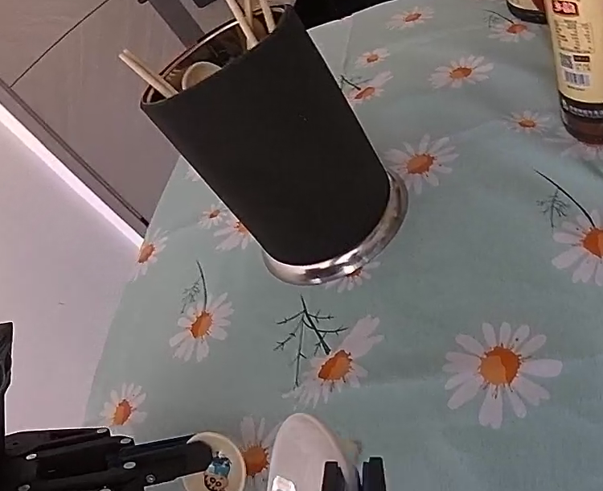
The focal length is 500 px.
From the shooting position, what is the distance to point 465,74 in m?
0.43

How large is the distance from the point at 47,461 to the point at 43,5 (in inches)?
53.96

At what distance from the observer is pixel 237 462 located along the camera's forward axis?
0.889 feet

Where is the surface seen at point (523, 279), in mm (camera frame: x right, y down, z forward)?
(127, 16, 263)

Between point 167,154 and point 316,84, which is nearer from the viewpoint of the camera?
point 316,84

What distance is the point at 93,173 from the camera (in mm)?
1654

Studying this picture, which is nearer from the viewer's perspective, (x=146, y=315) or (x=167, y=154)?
(x=146, y=315)

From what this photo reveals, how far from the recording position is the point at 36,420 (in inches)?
53.01

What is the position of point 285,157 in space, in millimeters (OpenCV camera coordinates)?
(-10, -51, 281)

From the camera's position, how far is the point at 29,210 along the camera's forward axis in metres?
1.51

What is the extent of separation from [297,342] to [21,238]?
1477 mm

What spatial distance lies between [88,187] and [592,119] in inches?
67.22

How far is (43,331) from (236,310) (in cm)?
137.7

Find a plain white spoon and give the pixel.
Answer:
(297,472)

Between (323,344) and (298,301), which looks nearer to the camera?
(323,344)

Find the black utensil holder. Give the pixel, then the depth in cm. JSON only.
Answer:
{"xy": [273, 158], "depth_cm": 28.1}

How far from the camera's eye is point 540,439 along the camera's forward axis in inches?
7.91

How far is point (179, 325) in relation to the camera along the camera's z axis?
0.39 metres

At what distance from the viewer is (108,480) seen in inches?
8.50
